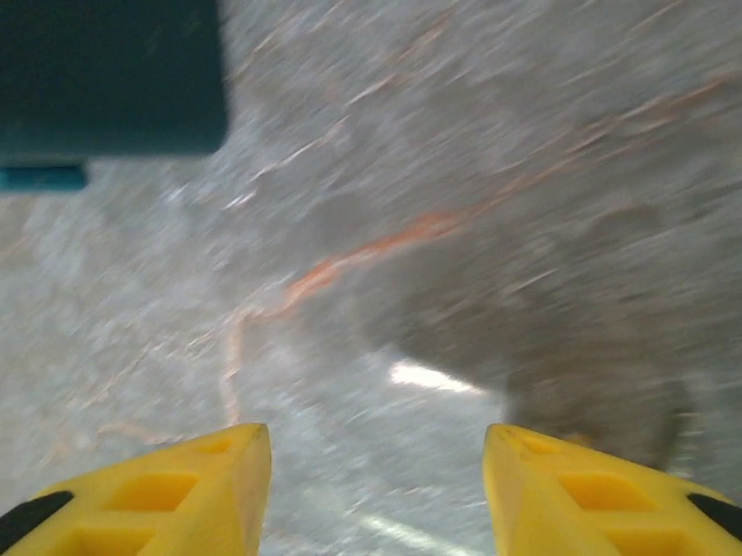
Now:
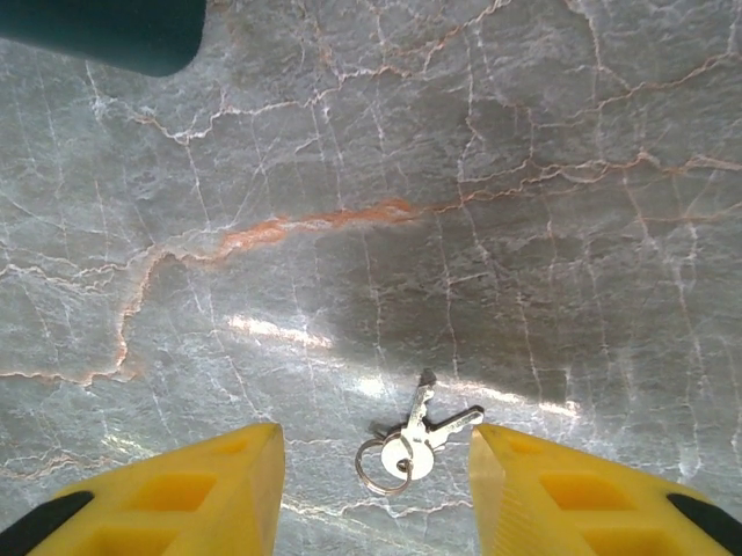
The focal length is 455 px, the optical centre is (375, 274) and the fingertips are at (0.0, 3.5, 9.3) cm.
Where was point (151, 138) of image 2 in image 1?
[216, 211]
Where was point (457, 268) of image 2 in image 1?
[514, 273]
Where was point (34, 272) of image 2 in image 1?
[161, 350]
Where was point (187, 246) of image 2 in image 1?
[261, 302]
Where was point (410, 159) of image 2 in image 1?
[434, 164]
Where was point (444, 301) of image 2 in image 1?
[512, 314]
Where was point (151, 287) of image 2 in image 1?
[242, 347]
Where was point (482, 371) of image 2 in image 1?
[583, 390]
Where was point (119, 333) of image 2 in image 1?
[228, 393]
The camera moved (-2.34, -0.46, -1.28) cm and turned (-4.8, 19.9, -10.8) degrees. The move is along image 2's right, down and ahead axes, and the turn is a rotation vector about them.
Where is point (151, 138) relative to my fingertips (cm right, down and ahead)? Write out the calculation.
Same point in image 1: (216, 211)
Lens distortion: small
Corrected for the turn = (216, 211) rotated by (4.8, -19.9, 10.8) degrees = (23, 101)
Shift in x = 23 − 151 = -128 px
Pixels from centre = 23 − 375 = -352 px
Depth = (focal length × move right − pixels from centre × move ahead) ÷ shift = (455 × (-2.34) − (-352) × (-1.28)) ÷ (-128) = (-1064.7 − 450.56) ÷ (-128) = -1515.26 ÷ (-128) = 11.8 cm
Right of the camera = (x − centre x) × depth ÷ focal length = (151 − 375) × 11.8 ÷ 455 = -5.8 cm
Down from the camera = (y − centre y) × depth ÷ focal length = (138 − 274) × 11.8 ÷ 455 = -3.5 cm
From the fingertips = (right, down, depth) − fingertips = (-5.8, -3.5, 11.8) − (0.0, 3.5, 9.3) = (-5.8, -7.0, 2.5) cm
Would the fingertips close on that exact spot? no
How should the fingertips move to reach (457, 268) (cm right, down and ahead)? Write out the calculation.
Same point in image 1: (514, 273)
Lens distortion: small
Corrected for the turn = (514, 273) rotated by (4.8, -19.9, 10.8) degrees = (354, 246)
Shift in x = 354 − 457 = -103 px
Pixels from centre = 354 − 375 = -21 px
Depth = (focal length × move right − pixels from centre × move ahead) ÷ shift = (455 × (-2.34) − (-21) × (-1.28)) ÷ (-103) = (-1064.7 − 26.88) ÷ (-103) = -1091.58 ÷ (-103) = 10.6 cm
Right of the camera = (x − centre x) × depth ÷ focal length = (457 − 375) × 10.6 ÷ 455 = 1.9 cm
Down from the camera = (y − centre y) × depth ÷ focal length = (268 − 274) × 10.6 ÷ 455 = -0.1 cm
From the fingertips = (right, down, depth) − fingertips = (1.9, -0.1, 10.6) − (0.0, 3.5, 9.3) = (1.9, -3.6, 1.3) cm
Would the fingertips close on that exact spot? no
